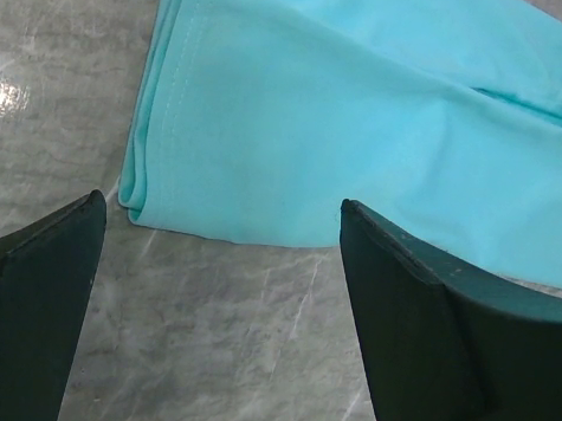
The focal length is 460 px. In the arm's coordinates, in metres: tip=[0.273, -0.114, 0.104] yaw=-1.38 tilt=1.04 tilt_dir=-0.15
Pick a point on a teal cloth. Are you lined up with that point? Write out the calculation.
Teal cloth: pixel (331, 62)
Where the gripper would land if lowered vertically: (147, 200)
Error right in the picture ≈ 0.114 m
Error up in the picture ≈ 0.082 m
Picture right, in the arm's axes = (cos(yaw), sin(yaw)) = (cos(-1.38), sin(-1.38)) = (0.190, -0.982)
Picture up, in the arm's axes = (-sin(yaw), cos(yaw)) = (0.982, 0.190)
Move = error right · picture right + error up · picture up = 0.114 · (0.190, -0.982) + 0.082 · (0.982, 0.190) = (0.102, -0.096) m
New position = tip + move = (0.273, -0.114) + (0.102, -0.096) = (0.375, -0.210) m
Distance to move = √(0.102² + (-0.096)²) = 0.140 m
Lined up (within 0.02 m)? 0.140 ≥ 0.02, so no
